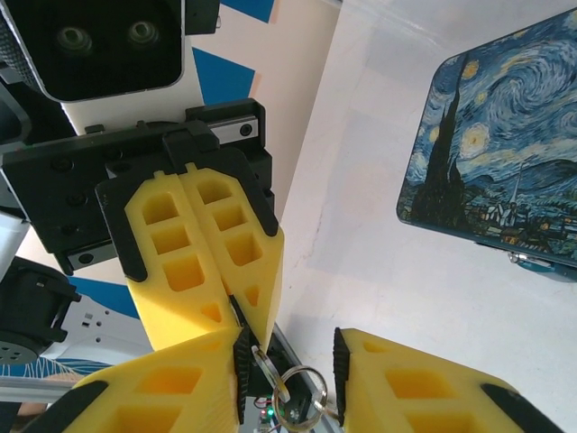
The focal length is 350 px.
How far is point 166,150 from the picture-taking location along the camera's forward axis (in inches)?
4.95

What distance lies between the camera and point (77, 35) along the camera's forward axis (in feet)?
0.310

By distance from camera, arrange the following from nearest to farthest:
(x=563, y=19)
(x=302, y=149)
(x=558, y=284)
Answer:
(x=563, y=19) < (x=558, y=284) < (x=302, y=149)

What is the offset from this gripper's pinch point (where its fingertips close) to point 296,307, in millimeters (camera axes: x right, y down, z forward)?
(16, 120, 500)

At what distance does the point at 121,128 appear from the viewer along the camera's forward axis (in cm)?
14.2

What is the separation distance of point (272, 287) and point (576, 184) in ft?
0.495

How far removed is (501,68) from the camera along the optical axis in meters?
0.215

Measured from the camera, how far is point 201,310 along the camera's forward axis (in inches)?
3.86

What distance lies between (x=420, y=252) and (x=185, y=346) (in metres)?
0.315

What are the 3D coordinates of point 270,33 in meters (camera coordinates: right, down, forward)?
(-0.033, -0.407, 0.789)

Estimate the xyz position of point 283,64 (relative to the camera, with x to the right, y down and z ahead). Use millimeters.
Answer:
(-5, -344, 806)

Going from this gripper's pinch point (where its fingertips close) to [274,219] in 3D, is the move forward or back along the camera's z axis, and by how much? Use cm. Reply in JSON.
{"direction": "forward", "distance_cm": 2.5}

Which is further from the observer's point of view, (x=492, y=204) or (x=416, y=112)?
(x=416, y=112)

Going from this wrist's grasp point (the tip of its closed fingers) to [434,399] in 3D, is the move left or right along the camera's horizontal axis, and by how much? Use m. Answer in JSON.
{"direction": "right", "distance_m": 0.024}

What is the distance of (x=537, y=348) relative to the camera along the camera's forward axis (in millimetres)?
227

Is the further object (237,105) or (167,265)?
(237,105)

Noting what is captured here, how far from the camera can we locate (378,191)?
0.447m

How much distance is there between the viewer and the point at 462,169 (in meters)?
0.225

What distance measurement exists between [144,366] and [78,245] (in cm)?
9.8

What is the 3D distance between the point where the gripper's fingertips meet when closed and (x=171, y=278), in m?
0.040

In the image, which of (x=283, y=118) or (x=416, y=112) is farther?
(x=283, y=118)

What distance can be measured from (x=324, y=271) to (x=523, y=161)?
1.215 ft

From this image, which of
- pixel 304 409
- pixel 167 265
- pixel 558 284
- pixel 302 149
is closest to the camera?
pixel 167 265

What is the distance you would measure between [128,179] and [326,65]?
2.335ft

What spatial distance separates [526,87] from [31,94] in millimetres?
270

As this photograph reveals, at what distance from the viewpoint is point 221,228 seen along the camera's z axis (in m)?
0.117

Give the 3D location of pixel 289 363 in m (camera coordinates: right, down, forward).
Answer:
(0.007, 0.231, 0.547)
